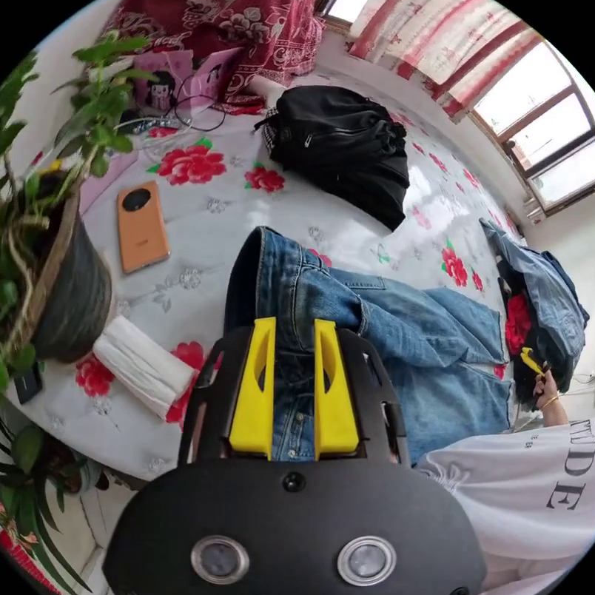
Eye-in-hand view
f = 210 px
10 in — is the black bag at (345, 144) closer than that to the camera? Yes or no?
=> No.
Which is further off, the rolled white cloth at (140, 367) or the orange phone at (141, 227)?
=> orange phone
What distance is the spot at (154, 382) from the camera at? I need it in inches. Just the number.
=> 8.1
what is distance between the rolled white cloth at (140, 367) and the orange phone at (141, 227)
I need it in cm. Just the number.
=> 23.0
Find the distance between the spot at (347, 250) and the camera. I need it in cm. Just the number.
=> 41.2
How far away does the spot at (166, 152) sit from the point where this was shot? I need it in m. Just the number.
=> 0.356
